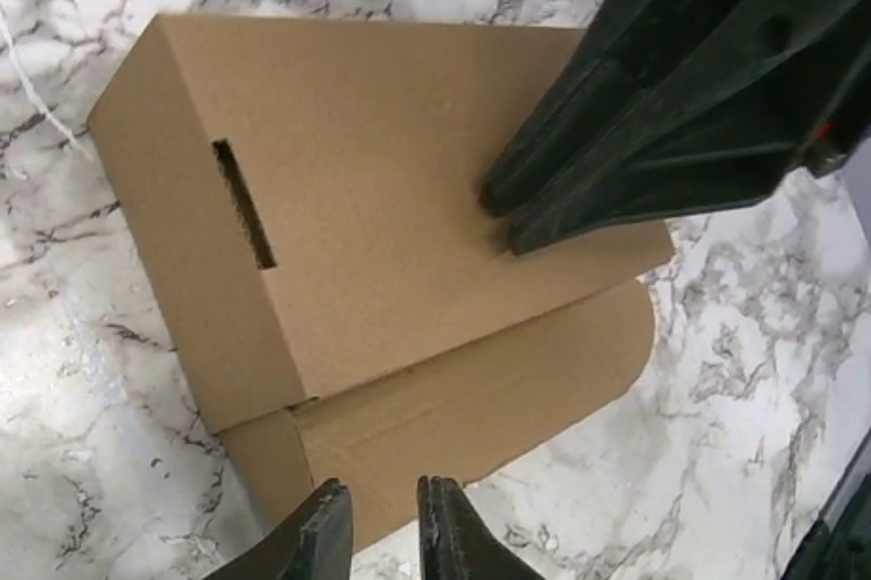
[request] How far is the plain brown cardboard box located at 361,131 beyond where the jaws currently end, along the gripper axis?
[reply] 0.095 m
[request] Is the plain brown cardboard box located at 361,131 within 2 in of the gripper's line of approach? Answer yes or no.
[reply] yes
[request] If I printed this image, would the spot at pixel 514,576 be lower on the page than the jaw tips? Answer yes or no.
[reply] yes
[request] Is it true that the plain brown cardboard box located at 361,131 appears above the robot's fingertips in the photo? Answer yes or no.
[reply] yes
